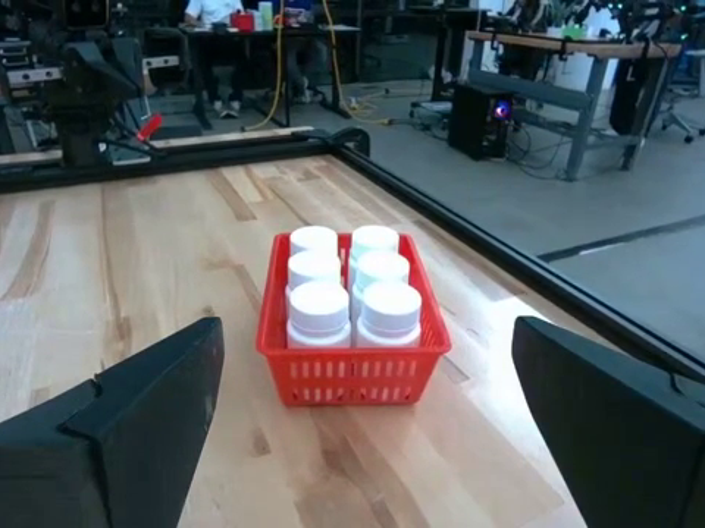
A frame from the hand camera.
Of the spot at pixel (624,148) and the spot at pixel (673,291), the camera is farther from the spot at pixel (624,148).
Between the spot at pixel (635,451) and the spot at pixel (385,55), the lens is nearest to the spot at pixel (635,451).
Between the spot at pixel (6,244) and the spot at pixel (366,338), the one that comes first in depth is the spot at pixel (366,338).
